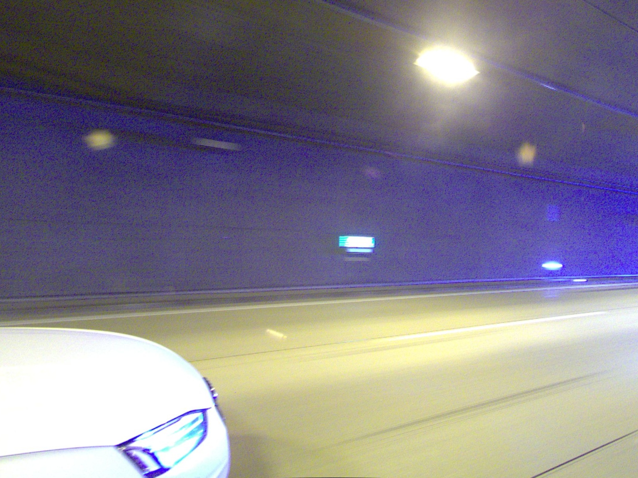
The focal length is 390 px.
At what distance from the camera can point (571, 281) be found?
619 inches

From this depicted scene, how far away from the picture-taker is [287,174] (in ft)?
36.6

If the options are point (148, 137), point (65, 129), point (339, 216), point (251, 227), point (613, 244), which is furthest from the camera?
point (613, 244)

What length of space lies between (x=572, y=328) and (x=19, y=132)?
37.4 ft

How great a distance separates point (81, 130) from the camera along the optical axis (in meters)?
8.86

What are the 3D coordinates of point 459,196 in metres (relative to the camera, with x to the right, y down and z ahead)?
(5.19, -1.49, 14.29)

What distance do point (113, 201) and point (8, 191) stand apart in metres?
1.83

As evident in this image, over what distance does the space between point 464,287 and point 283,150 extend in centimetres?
712

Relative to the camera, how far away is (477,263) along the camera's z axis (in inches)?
580

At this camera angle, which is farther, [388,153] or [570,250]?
[570,250]

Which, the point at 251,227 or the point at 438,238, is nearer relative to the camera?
the point at 251,227

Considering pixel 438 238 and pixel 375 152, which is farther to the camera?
pixel 438 238

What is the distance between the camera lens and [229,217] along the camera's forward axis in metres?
10.3

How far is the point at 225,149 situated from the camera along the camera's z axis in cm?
1033

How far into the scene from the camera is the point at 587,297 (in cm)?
1087

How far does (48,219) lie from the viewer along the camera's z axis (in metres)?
8.54

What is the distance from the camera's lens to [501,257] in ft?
50.3

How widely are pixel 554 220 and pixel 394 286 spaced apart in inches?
394

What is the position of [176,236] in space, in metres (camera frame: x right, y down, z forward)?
(-3.46, -0.06, 9.70)

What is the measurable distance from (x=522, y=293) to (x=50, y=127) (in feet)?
42.0

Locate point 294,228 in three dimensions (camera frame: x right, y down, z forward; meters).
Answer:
(-0.70, -0.29, 11.19)

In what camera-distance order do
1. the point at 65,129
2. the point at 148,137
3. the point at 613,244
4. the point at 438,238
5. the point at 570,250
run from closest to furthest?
the point at 65,129 → the point at 148,137 → the point at 438,238 → the point at 570,250 → the point at 613,244

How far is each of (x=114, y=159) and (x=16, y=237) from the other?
245 cm
